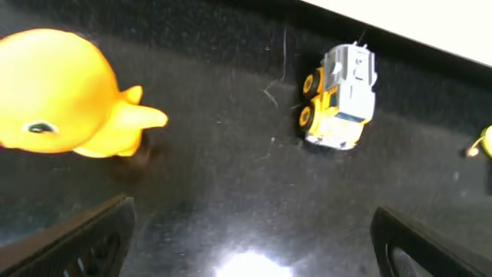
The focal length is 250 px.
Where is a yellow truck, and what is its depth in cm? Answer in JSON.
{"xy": [337, 114], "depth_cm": 24.7}
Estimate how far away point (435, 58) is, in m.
0.387
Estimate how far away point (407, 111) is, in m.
0.342
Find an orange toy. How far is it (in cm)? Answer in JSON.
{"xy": [67, 111], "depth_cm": 12.8}
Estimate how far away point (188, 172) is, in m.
0.252
